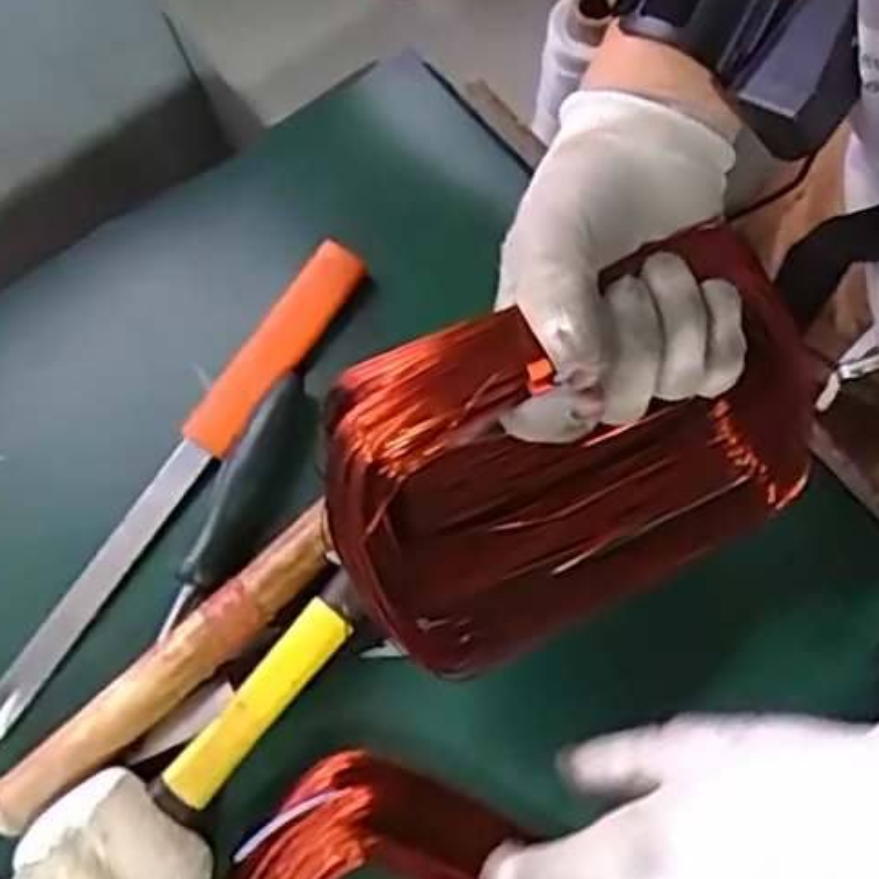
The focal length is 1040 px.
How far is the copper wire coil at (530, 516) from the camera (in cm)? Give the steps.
Opposite edges: (333, 553), (805, 350)
Real span ≈ 18.9 cm
Apparent span = √((805 - 333)² + (553 - 350)²) = 514 px
Depth = focal length · real span / apparent span = 1040 · 18.9 / 514 = 38.2 cm
